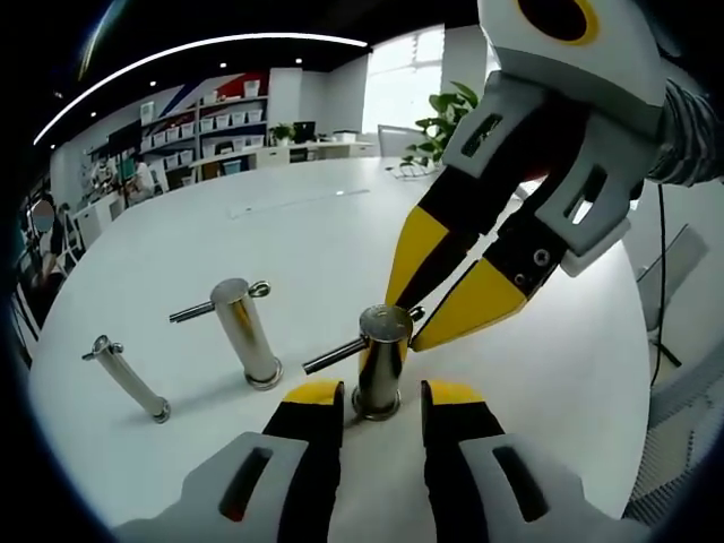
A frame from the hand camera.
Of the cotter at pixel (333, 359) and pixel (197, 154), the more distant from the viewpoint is pixel (197, 154).
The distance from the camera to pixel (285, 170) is 0.746 m.
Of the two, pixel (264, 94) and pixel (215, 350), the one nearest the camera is pixel (215, 350).
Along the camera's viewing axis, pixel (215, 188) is 0.566 m out.
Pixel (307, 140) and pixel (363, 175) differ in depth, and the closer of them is pixel (363, 175).
